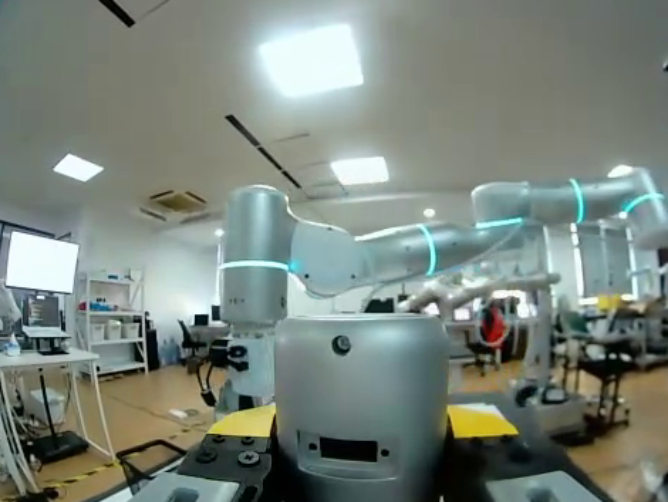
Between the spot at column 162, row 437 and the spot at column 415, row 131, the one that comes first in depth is the spot at column 162, row 437.
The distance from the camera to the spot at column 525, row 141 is 8.3 feet.
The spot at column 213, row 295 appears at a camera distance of 20.0 feet.
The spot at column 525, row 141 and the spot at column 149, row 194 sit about 15.3 feet from each other.
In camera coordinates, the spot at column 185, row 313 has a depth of 17.7 feet.
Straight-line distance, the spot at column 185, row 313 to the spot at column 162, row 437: 12.9 feet.
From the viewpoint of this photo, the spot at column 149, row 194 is 11.8 feet away.
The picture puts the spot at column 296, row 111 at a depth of 7.7 feet.
